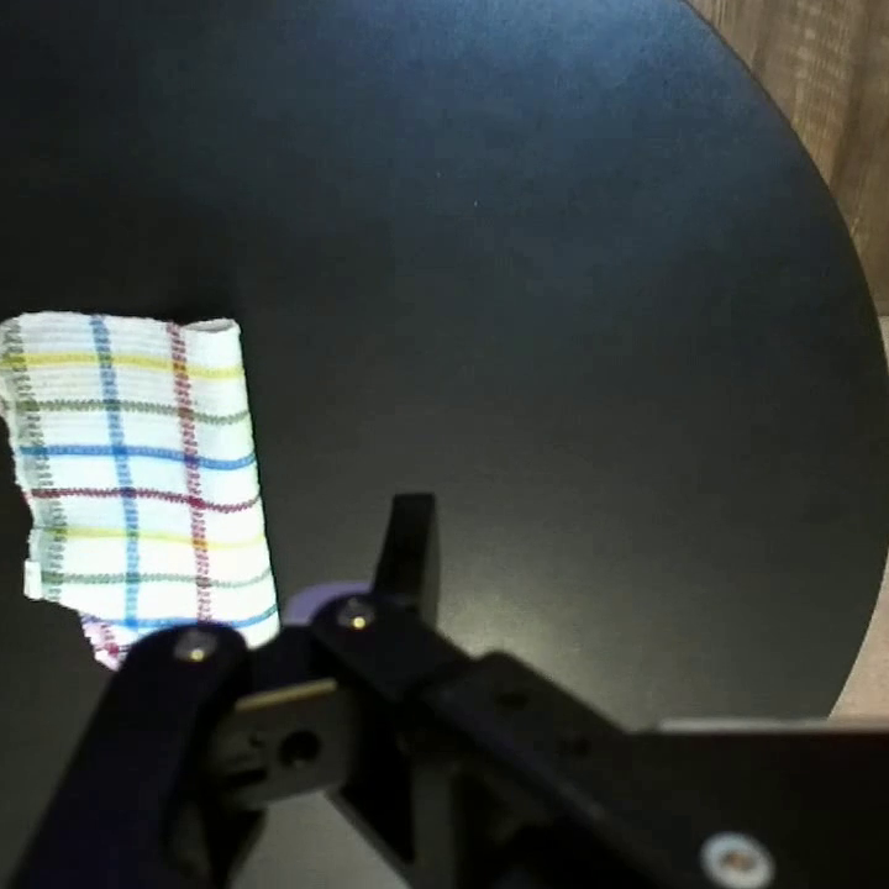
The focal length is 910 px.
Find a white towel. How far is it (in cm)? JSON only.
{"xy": [138, 475], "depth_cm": 53.0}
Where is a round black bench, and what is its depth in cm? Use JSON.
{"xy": [588, 369], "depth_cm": 56.5}
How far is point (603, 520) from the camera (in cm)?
62.0
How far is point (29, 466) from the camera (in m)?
0.519
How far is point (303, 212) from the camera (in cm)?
49.0
